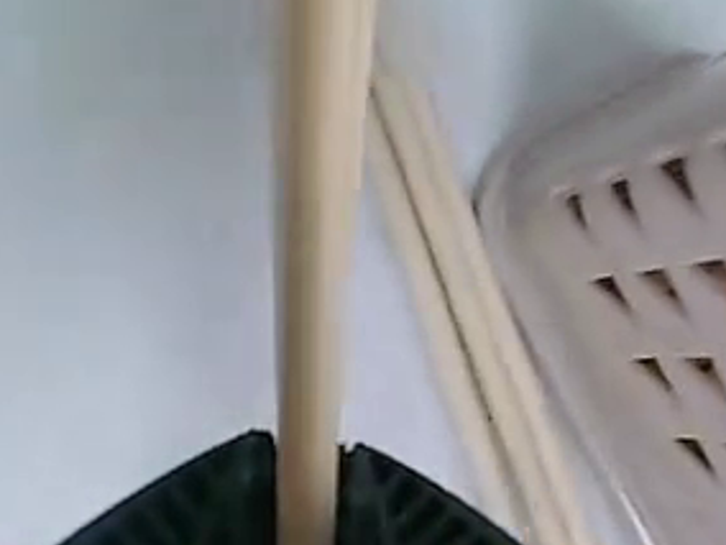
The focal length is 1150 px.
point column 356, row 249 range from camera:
22 cm.
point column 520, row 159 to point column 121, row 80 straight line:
8 cm.
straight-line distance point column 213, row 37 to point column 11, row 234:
5 cm.
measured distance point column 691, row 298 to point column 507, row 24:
7 cm.
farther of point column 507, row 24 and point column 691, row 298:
Point column 507, row 24.
